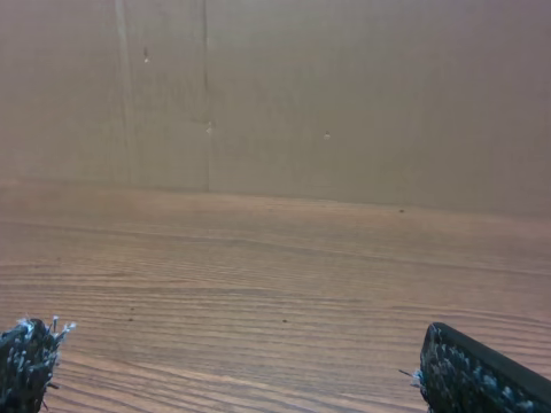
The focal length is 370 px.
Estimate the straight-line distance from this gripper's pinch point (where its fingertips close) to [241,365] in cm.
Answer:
24.5

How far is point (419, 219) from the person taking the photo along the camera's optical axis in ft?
1.912

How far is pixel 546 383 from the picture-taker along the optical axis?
0.069m

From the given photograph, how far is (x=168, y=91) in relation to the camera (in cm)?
59.2

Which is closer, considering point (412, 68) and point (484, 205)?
point (412, 68)

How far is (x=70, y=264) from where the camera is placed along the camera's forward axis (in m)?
0.435

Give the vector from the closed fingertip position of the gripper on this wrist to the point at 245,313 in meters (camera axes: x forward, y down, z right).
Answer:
(0.280, 0.074, -0.023)

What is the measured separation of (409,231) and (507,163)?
19.0cm

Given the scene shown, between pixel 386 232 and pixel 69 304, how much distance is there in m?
0.415

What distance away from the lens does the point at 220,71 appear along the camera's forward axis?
574mm

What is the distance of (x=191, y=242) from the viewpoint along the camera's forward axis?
1.625ft

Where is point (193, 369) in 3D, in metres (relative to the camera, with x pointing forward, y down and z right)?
(0.310, 0.138, -0.070)

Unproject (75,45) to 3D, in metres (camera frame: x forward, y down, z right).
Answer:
(0.578, -0.264, -0.328)

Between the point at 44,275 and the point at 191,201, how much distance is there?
0.838ft

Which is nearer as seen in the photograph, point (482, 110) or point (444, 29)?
point (444, 29)

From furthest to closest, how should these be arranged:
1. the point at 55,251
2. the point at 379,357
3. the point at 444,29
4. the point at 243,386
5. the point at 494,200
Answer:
1. the point at 494,200
2. the point at 444,29
3. the point at 55,251
4. the point at 379,357
5. the point at 243,386

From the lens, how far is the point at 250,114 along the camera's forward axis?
0.594 metres

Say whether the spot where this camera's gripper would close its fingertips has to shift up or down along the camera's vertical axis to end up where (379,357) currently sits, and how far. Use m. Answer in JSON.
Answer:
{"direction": "down", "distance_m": 0.098}

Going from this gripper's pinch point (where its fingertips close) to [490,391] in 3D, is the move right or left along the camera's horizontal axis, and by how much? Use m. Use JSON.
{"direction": "right", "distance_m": 0.050}

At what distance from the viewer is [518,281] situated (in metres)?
0.450

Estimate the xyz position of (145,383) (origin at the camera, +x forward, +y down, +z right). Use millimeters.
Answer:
(294, 144, -106)

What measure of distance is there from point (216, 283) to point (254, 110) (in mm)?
298

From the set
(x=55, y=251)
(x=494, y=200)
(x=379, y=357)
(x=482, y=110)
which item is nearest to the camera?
(x=379, y=357)

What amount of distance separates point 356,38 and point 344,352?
424 mm

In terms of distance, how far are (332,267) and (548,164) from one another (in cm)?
38.0

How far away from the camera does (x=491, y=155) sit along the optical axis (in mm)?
583
